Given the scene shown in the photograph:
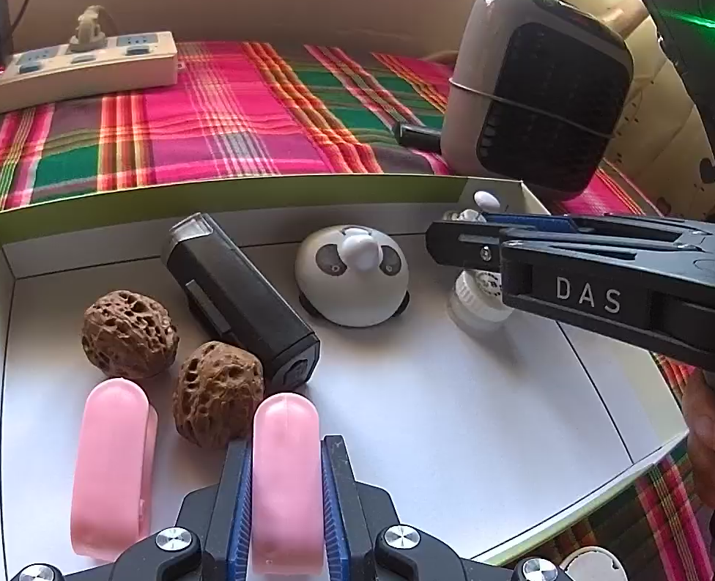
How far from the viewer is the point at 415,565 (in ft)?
0.227

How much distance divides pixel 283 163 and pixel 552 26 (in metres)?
0.173

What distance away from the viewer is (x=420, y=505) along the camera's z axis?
0.130 meters

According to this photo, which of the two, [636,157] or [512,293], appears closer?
[512,293]

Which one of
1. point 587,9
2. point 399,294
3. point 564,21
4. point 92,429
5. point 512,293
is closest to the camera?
point 92,429

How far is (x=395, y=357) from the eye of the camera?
0.166 m

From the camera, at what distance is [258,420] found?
110 millimetres

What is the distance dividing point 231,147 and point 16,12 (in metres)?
0.355

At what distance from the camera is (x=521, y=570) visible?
0.220 ft

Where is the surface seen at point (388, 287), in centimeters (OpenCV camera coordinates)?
(1.2, -0.1, 16.7)

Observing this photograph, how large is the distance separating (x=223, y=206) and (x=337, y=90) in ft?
0.730

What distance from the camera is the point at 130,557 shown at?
0.061m

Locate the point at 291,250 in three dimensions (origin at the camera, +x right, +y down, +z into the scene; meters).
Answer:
(-0.027, -0.017, 0.186)

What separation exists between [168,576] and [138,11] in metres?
0.505

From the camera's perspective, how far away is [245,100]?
294 millimetres

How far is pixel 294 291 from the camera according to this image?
0.173 meters

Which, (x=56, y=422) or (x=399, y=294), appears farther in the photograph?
(x=399, y=294)

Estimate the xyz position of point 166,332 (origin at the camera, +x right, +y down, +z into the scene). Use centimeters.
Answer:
(-5.7, 1.2, 12.6)

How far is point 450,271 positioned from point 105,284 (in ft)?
0.488

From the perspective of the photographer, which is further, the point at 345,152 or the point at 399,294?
the point at 345,152

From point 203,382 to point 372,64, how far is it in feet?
1.306

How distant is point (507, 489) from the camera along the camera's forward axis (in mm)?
141

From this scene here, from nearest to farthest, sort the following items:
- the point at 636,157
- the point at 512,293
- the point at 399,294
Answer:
the point at 512,293, the point at 399,294, the point at 636,157
